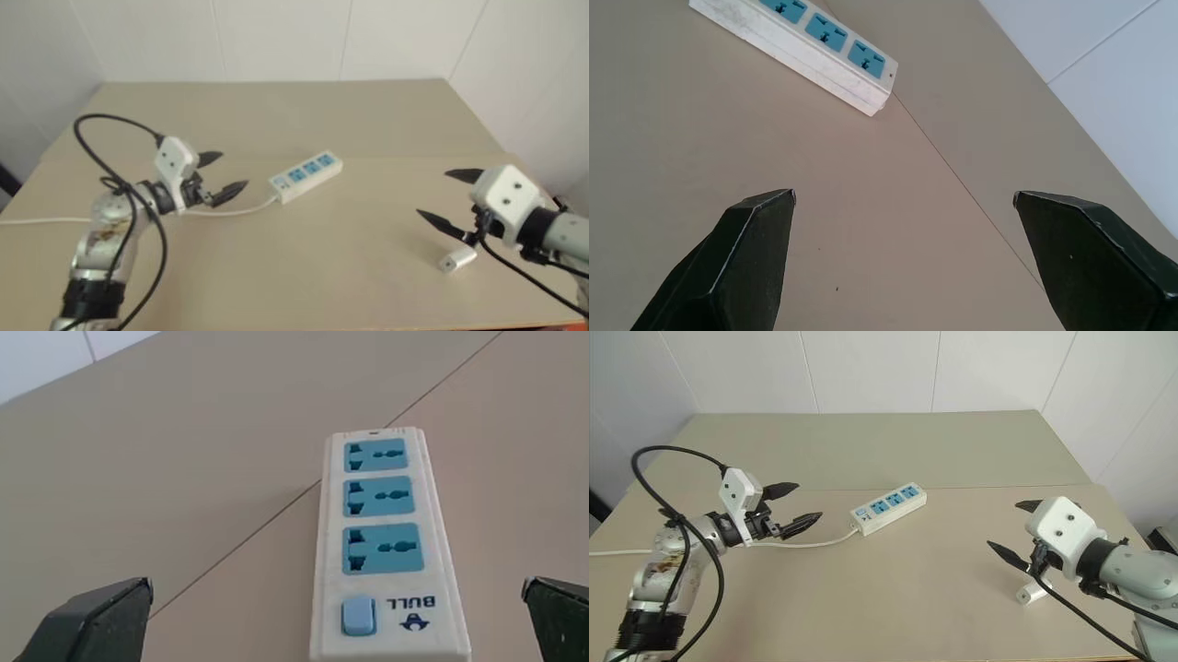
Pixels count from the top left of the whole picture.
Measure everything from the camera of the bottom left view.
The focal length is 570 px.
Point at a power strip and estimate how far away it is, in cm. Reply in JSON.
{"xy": [387, 563], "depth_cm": 22.6}
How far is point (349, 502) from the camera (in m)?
0.264
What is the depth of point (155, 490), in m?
0.370
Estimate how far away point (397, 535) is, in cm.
24.0
